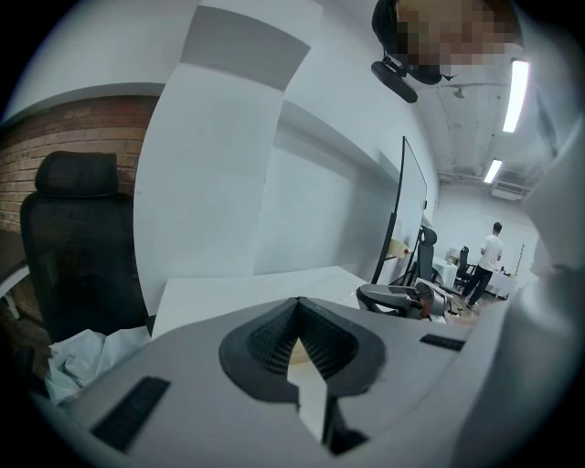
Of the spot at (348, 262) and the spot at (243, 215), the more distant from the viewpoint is the spot at (348, 262).
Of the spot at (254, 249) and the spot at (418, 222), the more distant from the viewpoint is the spot at (418, 222).
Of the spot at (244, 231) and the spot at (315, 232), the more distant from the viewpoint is the spot at (315, 232).
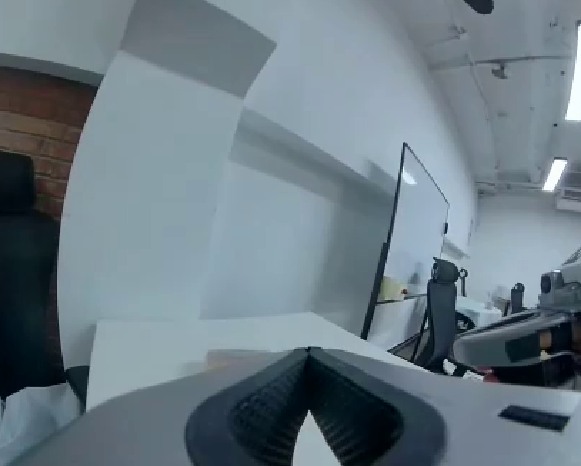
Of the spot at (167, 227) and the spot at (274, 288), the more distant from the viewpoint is the spot at (274, 288).
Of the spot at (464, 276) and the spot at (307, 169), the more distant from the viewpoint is the spot at (464, 276).
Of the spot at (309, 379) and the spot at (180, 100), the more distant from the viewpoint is the spot at (180, 100).
